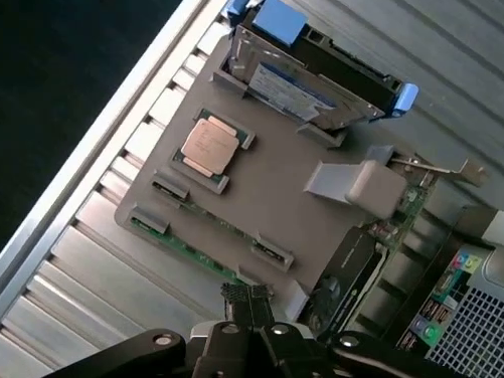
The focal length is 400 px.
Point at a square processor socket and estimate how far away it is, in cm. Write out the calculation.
Pixel: (211, 145)
Endpoints: (196, 169), (223, 124)
Size in pixels = sqrt((223 - 196)**2 + (169 - 124)**2) = 52 px
Physical size ~ 4.8 cm
Distance = focal length * physical size / size in pixels = 400 * 4.8 / 52 = 36.9 cm
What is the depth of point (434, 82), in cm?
39.5
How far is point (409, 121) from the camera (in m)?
0.392
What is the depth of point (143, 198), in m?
0.370
